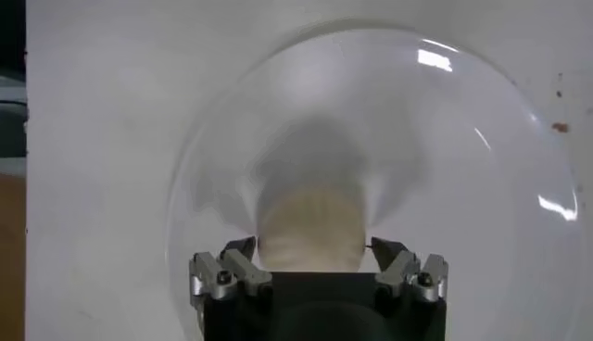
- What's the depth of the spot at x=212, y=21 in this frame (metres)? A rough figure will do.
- Estimated at 0.25 m.
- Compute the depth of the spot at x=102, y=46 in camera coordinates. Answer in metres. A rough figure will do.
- Around 0.24 m.
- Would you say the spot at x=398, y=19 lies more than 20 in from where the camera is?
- no
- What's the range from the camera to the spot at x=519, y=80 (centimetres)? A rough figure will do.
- I'd estimate 26 cm.
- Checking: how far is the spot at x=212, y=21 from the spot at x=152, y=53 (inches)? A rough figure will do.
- approx 2 in
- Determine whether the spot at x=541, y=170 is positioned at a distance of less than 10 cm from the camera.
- no
